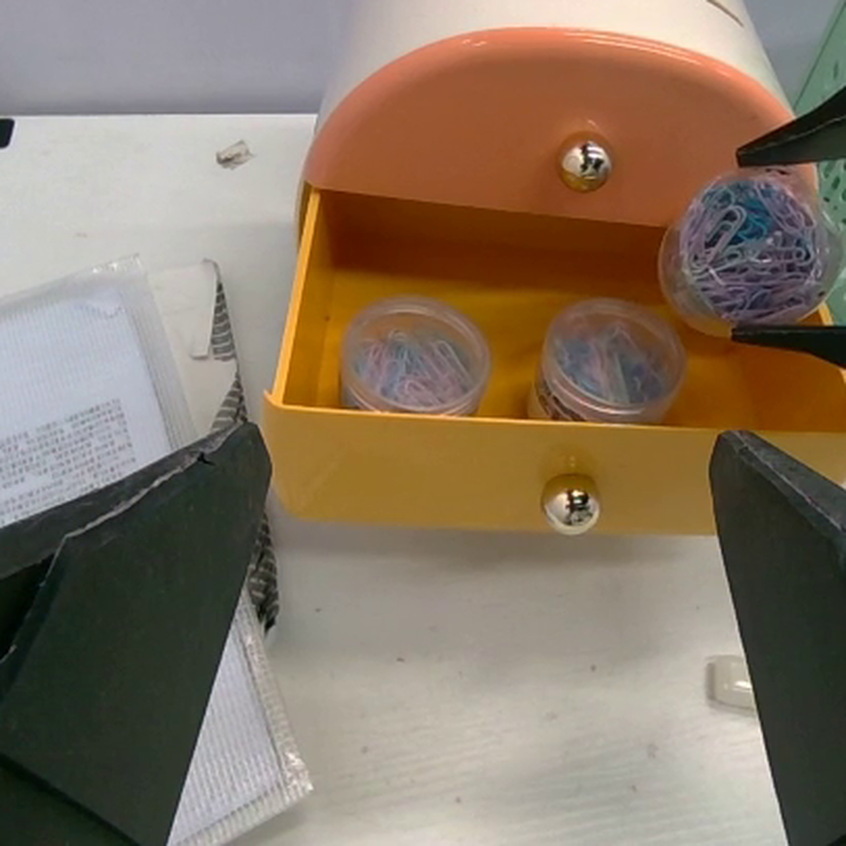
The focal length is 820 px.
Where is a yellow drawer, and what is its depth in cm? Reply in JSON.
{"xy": [510, 269], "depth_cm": 42.4}
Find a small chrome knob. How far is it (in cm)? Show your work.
Location: (587, 165)
Endpoints: (585, 140), (585, 192)
Size in the image = 192 - 140 = 52 px
Real size ≈ 1.9 cm
Depth = focal length * real size / size in the image = 820 * 1.9 / 52 = 30.0 cm
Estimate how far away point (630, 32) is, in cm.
29.3
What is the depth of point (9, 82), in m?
0.58
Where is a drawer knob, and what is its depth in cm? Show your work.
Location: (568, 497)
Endpoints: (564, 477), (578, 534)
Size in the image = sqrt((578 - 564)^2 + (534 - 477)^2) = 59 px
Real size ≈ 2.1 cm
Depth = focal length * real size / size in the image = 820 * 2.1 / 59 = 29.2 cm
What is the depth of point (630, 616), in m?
0.42
